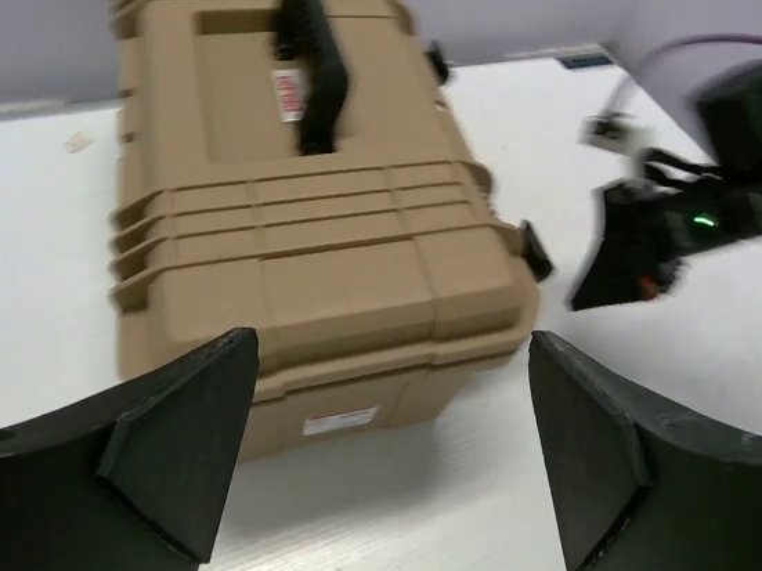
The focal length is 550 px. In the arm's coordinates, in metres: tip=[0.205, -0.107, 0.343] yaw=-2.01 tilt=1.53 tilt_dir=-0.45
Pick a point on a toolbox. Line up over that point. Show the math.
Toolbox: pixel (304, 191)
Where the gripper would land: (305, 560)
Offset right in the image ≈ -0.035 m
Offset up in the image ≈ 0.165 m
Image right, in the arm's axes = (cos(yaw), sin(yaw)) = (cos(-2.01), sin(-2.01)) = (-0.425, -0.905)
Image up, in the arm's axes = (-sin(yaw), cos(yaw)) = (0.905, -0.425)
Move = offset right · image right + offset up · image up = -0.035 · (-0.425, -0.905) + 0.165 · (0.905, -0.425) = (0.164, -0.038) m
New position = tip + move = (0.205, -0.107) + (0.164, -0.038) = (0.369, -0.145) m
Length of the move = √(0.164² + (-0.038)²) = 0.168 m
Lined up before moving (within 0.02 m)? 0.168 ≥ 0.02, so no
